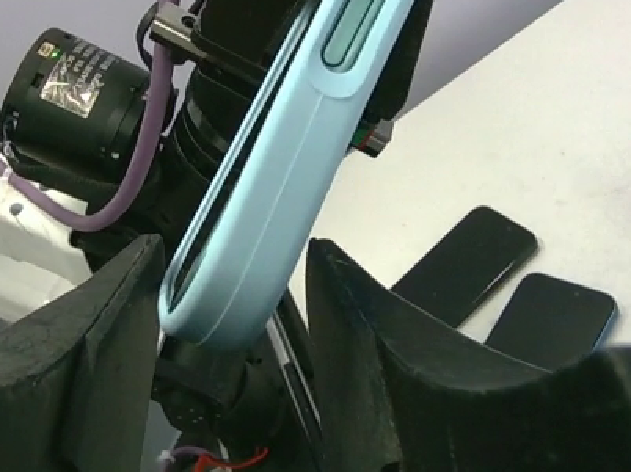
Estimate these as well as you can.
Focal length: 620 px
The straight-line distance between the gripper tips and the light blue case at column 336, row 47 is 7.1 centimetres.
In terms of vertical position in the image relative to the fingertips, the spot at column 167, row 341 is further down.
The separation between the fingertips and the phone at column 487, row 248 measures 41.7 centimetres.
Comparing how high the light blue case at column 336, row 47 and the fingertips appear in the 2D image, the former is higher.
